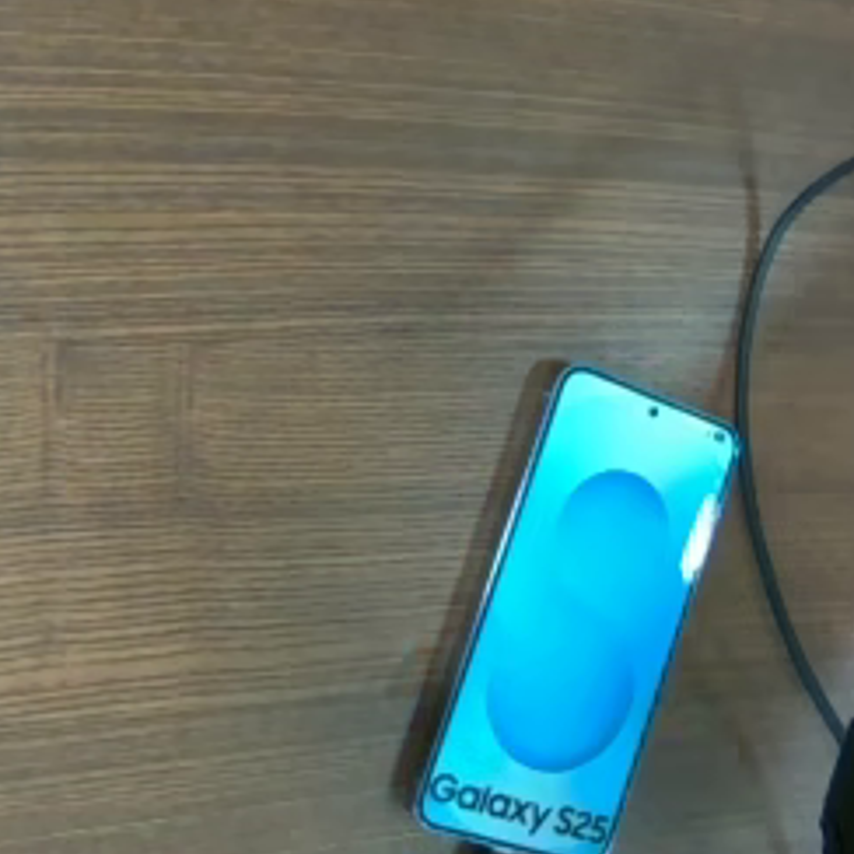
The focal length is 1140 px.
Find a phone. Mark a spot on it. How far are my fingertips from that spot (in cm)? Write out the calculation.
Where the fingertips would meet: pixel (281, 774), depth ≈ 9.5 cm
Phone: pixel (621, 495), depth ≈ 35.1 cm
Forward = object depth - fingertip depth = 35.1 - 9.5 = 25.6 cm
Right of the fingertips ≈ 10.3 cm
Down from the fingertips ≈ 0.4 cm
Distance = √(forward² + right² + down²) = √(25.6² + 10.3² + 0.4²) = 27.6 cm
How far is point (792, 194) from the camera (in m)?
0.38
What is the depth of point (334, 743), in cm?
33.4
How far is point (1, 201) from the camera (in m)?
0.30
